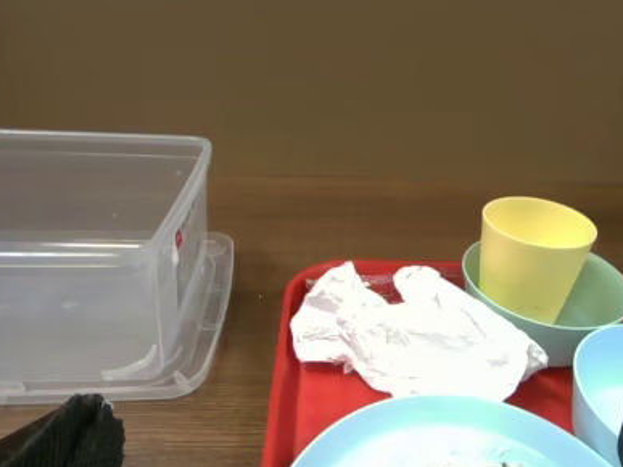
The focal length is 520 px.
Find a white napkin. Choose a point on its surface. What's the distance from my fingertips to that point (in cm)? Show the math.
Where the fingertips would meet: at (366, 421), depth ≈ 9.5 cm
White napkin: at (429, 345), depth ≈ 33.9 cm
Forward = object depth − fingertip depth = 33.9 − 9.5 = 24.4 cm
Right of the fingertips ≈ 3.8 cm
Down from the fingertips ≈ 3.7 cm
Straight-line distance = √(forward² + right² + down²) = √(24.4² + 3.8² + 3.7²) = 25.0 cm
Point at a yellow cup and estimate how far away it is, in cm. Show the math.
Pixel: (525, 248)
Edge pixels: (481, 230), (575, 276)
Size in the image = √((575 − 481)² + (276 − 230)²) = 105 px
True size ≈ 6.9 cm
Distance = focal length × true size ÷ size in the image = 520 × 6.9 ÷ 105 = 34.2 cm
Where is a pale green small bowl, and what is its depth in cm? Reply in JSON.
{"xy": [601, 300], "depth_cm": 37.9}
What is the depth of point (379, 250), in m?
0.485
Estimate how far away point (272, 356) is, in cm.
35.6
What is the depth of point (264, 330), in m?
0.378
